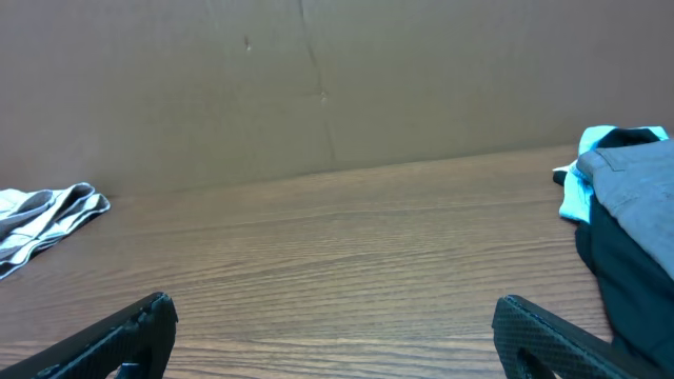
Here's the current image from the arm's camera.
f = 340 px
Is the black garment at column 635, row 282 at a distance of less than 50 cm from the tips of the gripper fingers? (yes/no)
Yes.

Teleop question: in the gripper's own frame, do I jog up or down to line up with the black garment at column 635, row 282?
Down.

